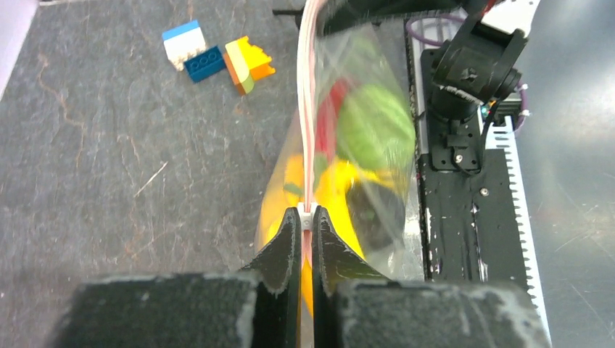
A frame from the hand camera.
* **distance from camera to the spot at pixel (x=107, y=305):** 3.2 centimetres.
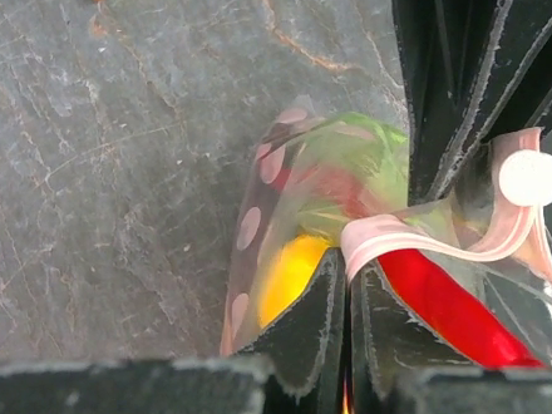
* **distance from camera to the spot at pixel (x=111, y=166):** 47.2 centimetres.
